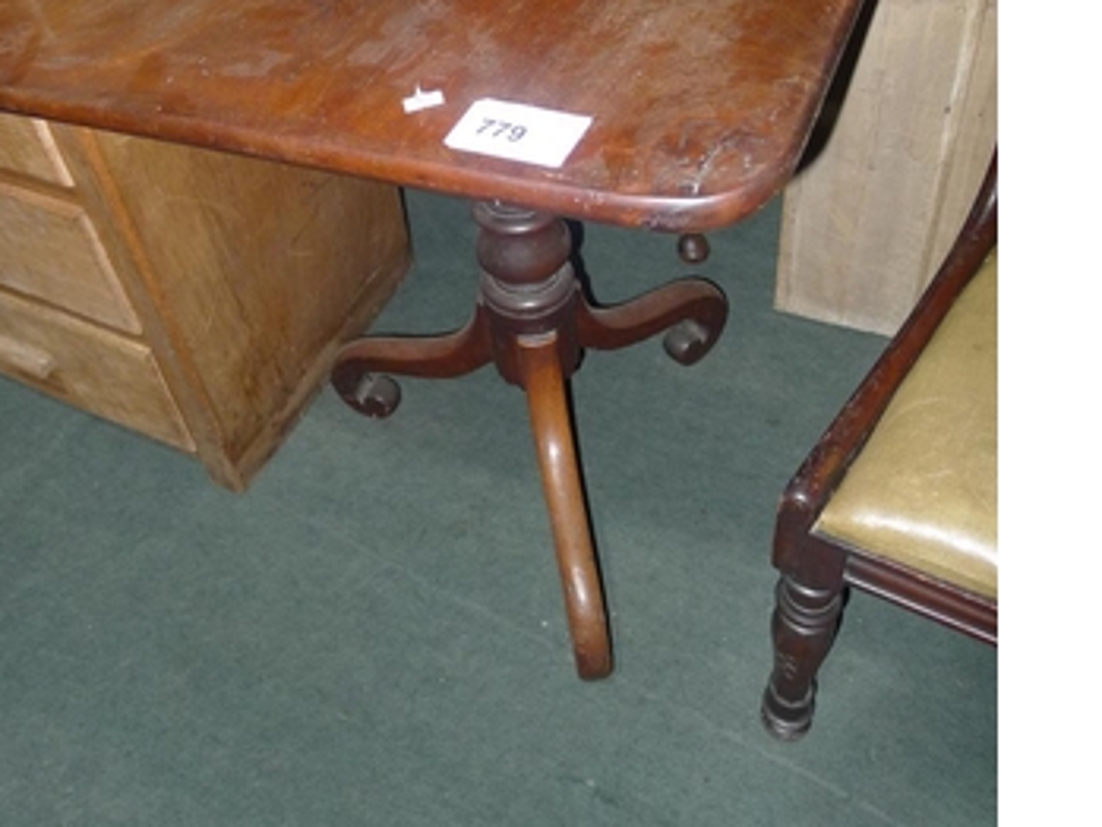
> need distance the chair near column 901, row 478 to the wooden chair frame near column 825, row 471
approx 0.07 m
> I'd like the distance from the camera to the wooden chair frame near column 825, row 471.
Roughly 1.23 m from the viewpoint.
